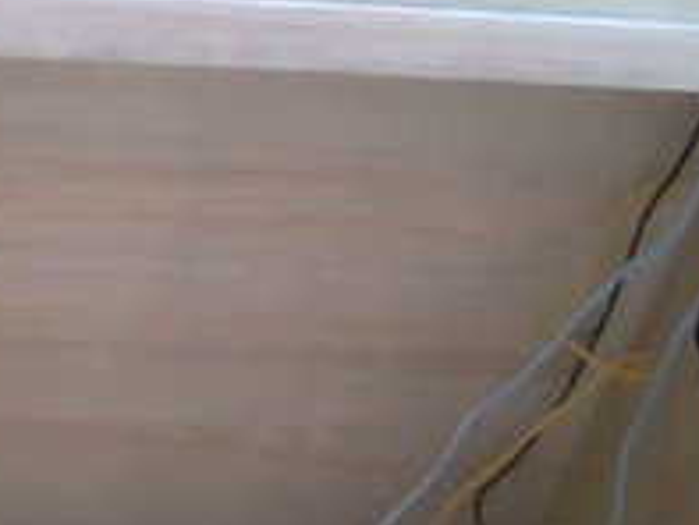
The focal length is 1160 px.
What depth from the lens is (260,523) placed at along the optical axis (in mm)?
1201

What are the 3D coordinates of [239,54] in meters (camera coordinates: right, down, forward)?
(-0.024, -0.044, 0.255)

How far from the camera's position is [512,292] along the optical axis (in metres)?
1.02

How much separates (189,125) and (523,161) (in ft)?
0.85

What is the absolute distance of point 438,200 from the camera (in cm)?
94.2

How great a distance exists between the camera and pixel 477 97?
0.90m

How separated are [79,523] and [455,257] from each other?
48.1 cm

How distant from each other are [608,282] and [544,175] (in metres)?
0.13

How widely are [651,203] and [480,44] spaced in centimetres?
73.6

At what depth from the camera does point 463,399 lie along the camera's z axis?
3.647 feet

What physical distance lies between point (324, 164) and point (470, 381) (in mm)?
300

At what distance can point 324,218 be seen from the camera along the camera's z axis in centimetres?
93.4

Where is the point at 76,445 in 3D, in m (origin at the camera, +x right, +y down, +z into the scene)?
(-0.258, 0.174, 1.071)

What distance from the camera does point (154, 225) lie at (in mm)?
909

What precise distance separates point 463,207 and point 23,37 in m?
0.72

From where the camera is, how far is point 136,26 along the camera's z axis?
24.9 cm

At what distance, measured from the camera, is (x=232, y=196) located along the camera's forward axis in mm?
904

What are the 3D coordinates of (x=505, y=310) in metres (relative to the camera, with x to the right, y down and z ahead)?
(0.132, 0.044, 1.037)
